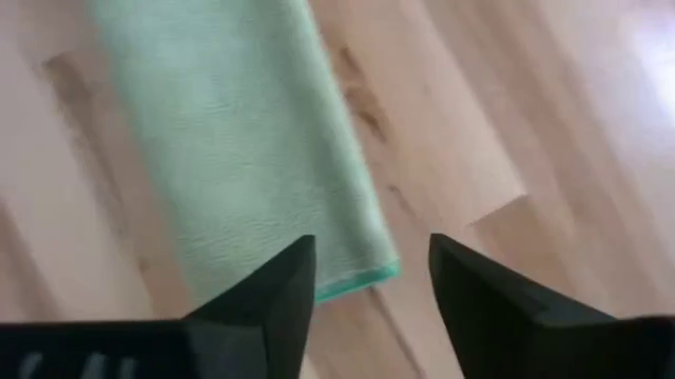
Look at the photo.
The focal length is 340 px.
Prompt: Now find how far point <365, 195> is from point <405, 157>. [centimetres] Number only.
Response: 2.6

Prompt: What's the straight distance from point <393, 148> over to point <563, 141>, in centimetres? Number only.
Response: 8.5

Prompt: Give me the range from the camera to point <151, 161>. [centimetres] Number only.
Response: 15.4

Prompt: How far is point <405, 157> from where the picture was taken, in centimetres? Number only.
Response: 16.2

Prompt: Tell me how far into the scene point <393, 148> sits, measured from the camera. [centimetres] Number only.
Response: 16.2

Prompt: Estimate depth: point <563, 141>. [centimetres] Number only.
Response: 16.8

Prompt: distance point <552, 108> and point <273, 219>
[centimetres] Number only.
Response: 14.6

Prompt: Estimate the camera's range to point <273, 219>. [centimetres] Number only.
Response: 15.7

